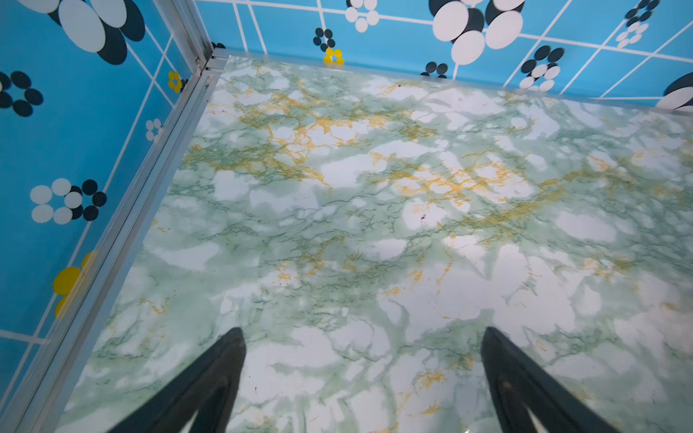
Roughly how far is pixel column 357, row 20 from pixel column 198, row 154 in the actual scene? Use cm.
about 31.4 cm
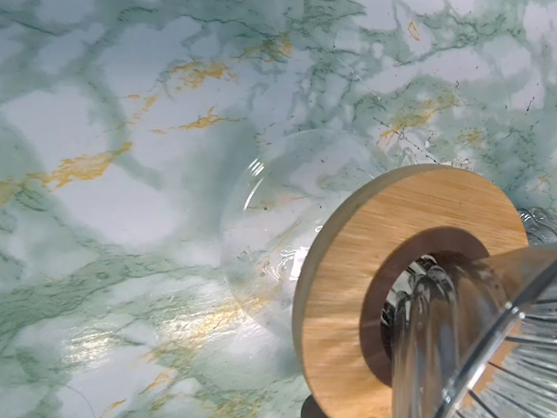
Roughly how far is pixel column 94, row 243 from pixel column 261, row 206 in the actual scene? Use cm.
about 8.0 cm
